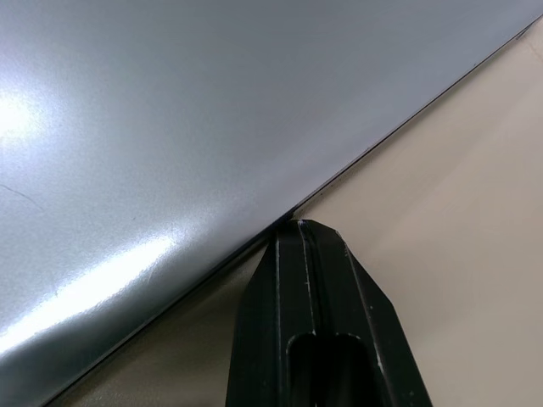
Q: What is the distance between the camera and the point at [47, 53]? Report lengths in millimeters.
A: 82 mm.
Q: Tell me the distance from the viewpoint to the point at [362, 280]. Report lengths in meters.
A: Maybe 0.068 m.
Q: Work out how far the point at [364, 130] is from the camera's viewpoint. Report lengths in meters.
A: That's 0.103 m.
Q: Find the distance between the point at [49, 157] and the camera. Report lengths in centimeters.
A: Estimated at 7.6 cm.
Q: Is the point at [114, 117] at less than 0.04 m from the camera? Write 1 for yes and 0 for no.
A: 0
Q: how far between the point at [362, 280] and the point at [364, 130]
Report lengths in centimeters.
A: The distance is about 5.2 cm.
